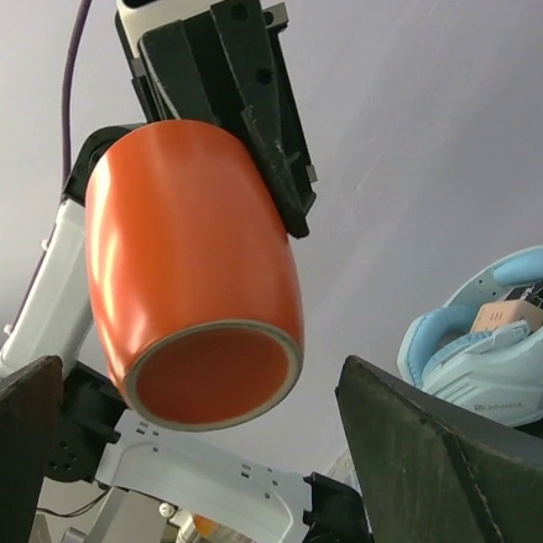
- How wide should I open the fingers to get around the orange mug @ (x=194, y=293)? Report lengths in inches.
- 2.8 inches
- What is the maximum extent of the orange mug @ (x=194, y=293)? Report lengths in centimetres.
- 11.7 centimetres
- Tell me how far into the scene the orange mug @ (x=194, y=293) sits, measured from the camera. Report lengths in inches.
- 5.4 inches
